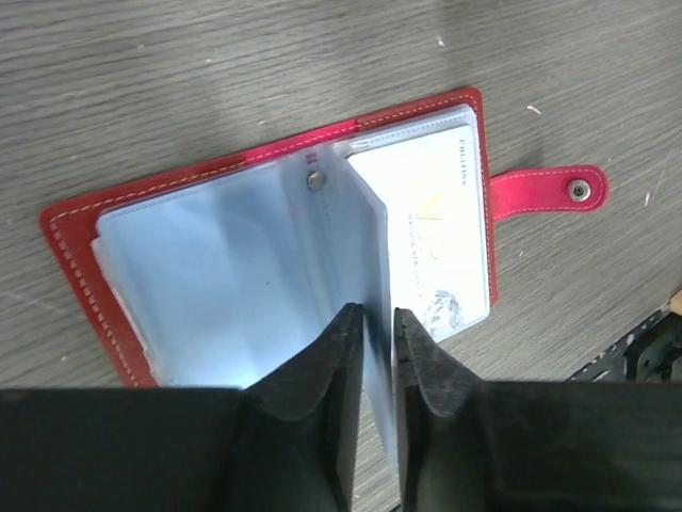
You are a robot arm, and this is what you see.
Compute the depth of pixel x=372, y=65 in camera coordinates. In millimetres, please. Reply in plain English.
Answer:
From the viewpoint of this photo, pixel x=372, y=65 is 164 millimetres away.
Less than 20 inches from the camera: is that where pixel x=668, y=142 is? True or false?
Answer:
True.
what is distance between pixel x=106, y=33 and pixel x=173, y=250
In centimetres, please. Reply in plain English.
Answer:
Between pixel x=106, y=33 and pixel x=173, y=250, the distance is 6.1 centimetres.
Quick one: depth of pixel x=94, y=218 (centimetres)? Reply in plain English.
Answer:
Along the camera's viewing axis, pixel x=94, y=218 is 13.9 centimetres out.
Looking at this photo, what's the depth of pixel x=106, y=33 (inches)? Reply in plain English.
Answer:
From the viewpoint of this photo, pixel x=106, y=33 is 5.0 inches away.
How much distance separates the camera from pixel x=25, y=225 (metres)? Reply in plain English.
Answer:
In camera coordinates, pixel x=25, y=225 has a depth of 0.133 metres.
